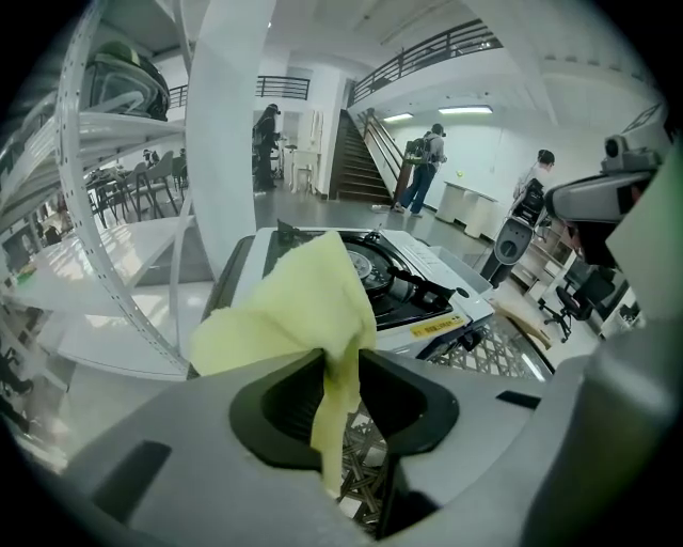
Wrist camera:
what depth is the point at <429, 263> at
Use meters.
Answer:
0.257 meters.
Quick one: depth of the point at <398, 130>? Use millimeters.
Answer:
3344 millimeters.
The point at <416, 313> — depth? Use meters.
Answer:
0.161 meters.
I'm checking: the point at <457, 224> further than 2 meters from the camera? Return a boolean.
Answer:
True
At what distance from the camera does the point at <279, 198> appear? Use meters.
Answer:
2.570 meters.
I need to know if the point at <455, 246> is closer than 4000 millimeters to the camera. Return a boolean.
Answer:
True
